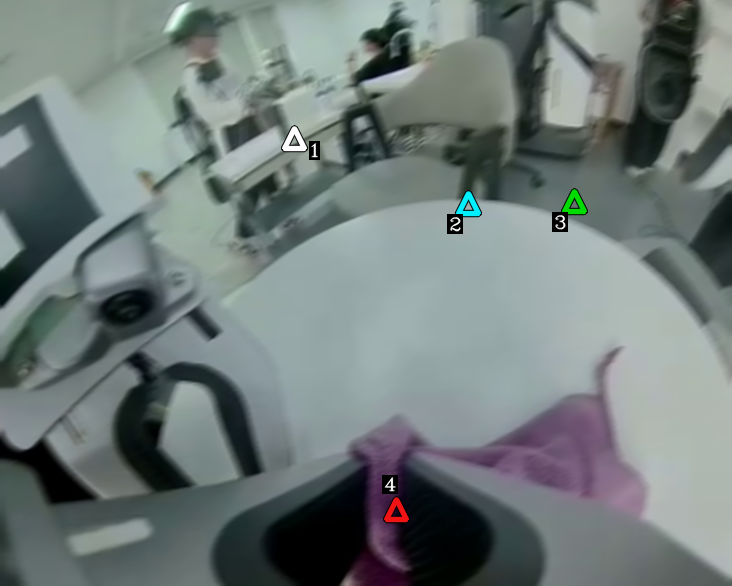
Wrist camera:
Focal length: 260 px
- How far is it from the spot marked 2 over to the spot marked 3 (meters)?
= 1.63
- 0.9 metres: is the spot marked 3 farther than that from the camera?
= Yes.
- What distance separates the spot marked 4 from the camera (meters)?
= 0.06
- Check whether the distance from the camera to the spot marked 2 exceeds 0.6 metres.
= No.
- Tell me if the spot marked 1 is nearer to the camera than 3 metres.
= Yes.
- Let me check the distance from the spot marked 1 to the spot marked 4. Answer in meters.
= 1.61
